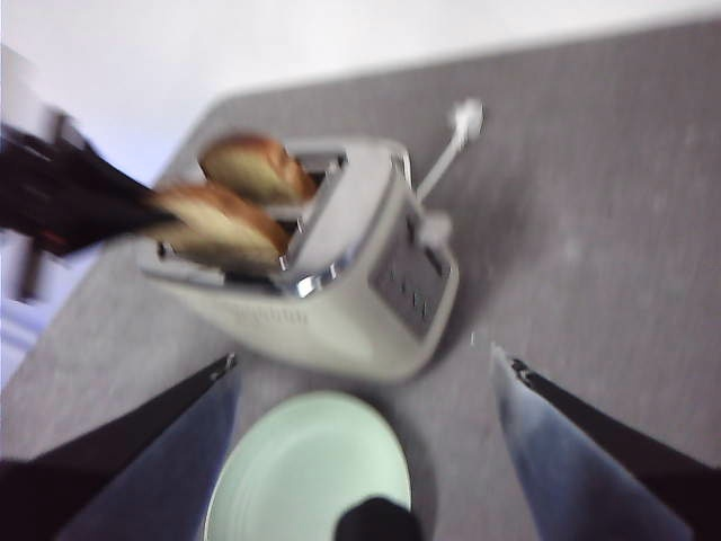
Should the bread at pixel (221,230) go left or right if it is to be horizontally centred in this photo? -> right
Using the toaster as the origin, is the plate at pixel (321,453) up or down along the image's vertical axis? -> down
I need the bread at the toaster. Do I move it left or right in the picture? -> right
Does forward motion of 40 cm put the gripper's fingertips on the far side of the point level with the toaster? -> Yes
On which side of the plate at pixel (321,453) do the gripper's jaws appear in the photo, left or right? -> right
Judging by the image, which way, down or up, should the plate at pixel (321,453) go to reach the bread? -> up
